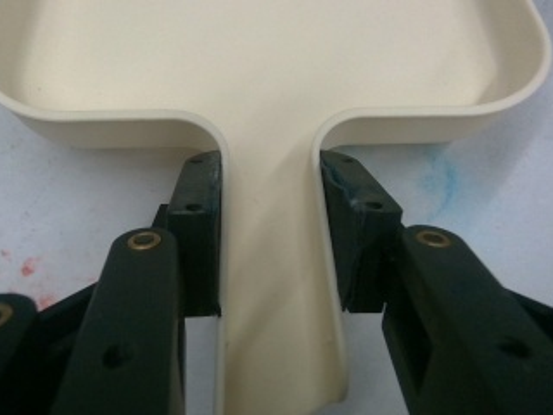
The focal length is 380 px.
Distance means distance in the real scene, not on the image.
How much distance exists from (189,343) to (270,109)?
0.077 meters

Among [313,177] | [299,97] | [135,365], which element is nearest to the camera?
[135,365]

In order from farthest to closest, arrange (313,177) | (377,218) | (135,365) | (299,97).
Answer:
(299,97), (313,177), (377,218), (135,365)

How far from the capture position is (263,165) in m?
0.110

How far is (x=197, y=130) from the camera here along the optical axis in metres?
0.096

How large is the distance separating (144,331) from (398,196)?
0.103 metres

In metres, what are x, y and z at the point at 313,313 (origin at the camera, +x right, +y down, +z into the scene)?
(0.009, 0.026, 0.093)

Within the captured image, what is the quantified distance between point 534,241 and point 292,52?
0.338 ft

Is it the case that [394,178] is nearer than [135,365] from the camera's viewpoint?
No

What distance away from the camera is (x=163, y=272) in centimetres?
6.2

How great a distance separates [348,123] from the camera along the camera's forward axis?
100mm

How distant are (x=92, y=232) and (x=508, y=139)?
15.1 centimetres

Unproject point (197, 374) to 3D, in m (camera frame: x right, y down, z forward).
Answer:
(-0.024, 0.051, 0.112)

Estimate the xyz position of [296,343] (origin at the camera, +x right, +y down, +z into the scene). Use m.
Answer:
(0.005, 0.033, 0.092)

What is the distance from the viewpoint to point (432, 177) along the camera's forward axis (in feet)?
0.442

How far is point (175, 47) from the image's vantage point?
0.130 metres

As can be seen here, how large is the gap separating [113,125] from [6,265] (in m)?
0.071

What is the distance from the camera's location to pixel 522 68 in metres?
0.114

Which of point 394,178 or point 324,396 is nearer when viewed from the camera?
point 324,396

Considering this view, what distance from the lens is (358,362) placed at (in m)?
0.118

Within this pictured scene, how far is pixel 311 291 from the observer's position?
9.5cm

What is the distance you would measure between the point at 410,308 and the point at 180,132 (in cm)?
6.9

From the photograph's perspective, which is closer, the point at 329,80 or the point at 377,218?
the point at 377,218
